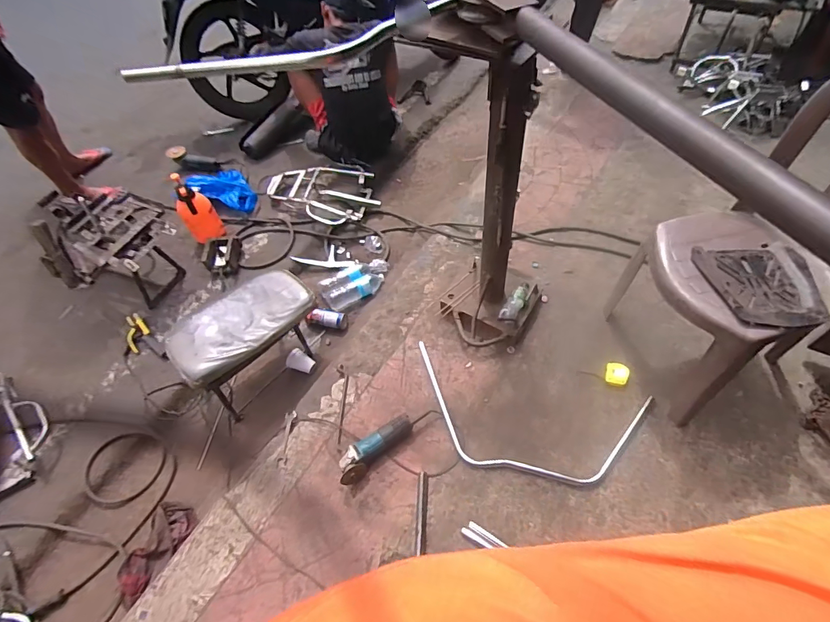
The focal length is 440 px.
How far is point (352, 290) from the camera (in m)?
1.820
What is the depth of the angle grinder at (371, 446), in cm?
132.1
